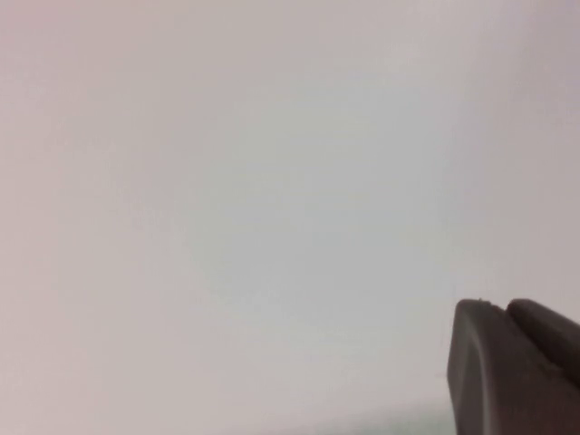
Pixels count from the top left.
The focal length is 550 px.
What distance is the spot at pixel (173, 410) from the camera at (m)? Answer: about 0.757 meters
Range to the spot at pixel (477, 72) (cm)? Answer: about 71.2 centimeters
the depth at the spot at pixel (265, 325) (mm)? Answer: about 752 millimeters
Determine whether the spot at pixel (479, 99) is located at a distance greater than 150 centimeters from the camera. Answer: no
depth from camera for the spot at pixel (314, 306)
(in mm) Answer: about 755 millimeters
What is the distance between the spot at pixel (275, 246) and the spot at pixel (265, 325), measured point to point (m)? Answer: about 0.113 meters
